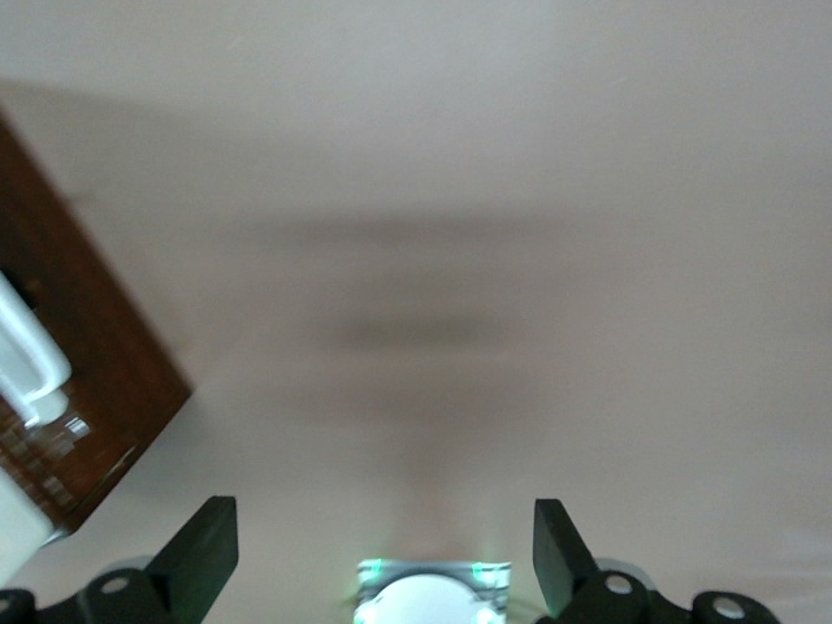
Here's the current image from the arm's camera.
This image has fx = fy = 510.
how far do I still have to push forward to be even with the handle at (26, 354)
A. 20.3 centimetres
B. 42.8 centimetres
A

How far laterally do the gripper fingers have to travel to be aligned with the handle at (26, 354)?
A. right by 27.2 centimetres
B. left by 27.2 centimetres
B

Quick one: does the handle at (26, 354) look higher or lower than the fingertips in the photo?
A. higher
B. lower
A

